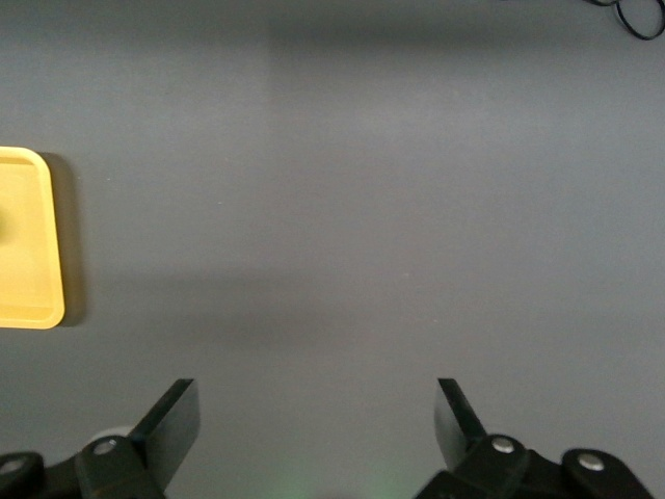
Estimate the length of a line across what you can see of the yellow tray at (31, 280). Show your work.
Actual size ≈ 25.9 cm
Edge pixels: (32, 152), (32, 327)
Size in the image = 327 - 152 = 175 px
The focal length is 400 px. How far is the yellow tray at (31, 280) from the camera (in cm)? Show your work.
Distance from the camera = focal length * actual size / size in the image = 400 * 25.9 / 175 = 59.2 cm
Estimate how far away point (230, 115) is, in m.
0.551
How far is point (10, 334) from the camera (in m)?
0.632
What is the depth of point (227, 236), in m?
0.589
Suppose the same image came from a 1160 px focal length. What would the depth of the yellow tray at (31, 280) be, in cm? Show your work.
Distance from the camera = focal length * actual size / size in the image = 1160 * 25.9 / 175 = 171.7 cm
